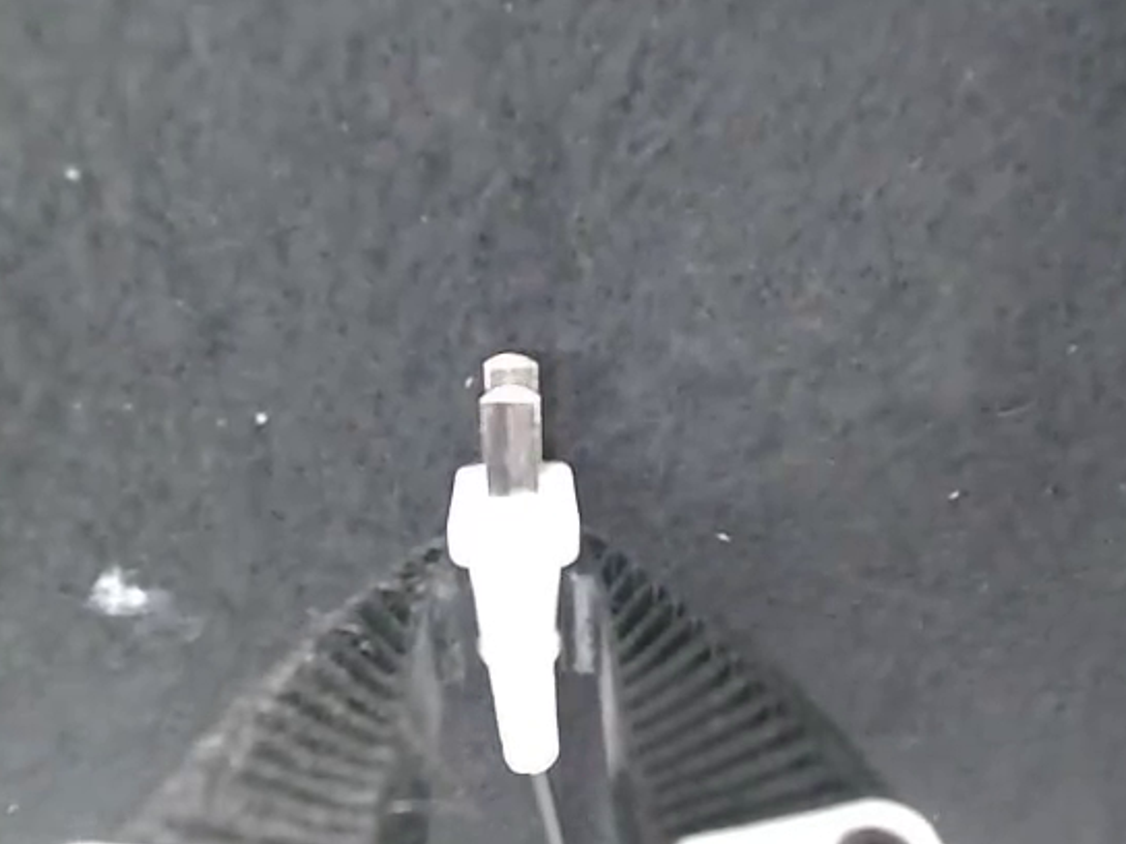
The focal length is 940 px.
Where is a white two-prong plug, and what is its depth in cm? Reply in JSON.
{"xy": [516, 621], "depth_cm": 11.3}
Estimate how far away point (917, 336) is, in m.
0.115
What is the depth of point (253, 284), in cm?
10.9
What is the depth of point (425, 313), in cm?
11.1
